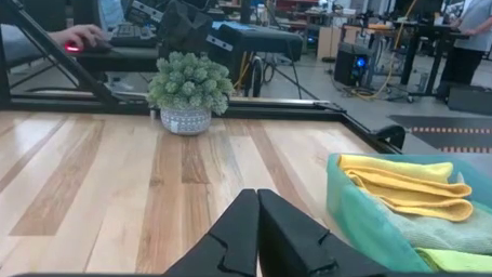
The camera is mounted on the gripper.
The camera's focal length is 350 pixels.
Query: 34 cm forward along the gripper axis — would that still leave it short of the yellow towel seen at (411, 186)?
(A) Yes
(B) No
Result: (B) No
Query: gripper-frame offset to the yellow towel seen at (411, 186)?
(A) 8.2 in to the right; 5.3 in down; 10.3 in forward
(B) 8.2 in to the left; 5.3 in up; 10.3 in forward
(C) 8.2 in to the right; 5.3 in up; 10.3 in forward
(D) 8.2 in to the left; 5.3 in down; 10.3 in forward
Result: (A) 8.2 in to the right; 5.3 in down; 10.3 in forward
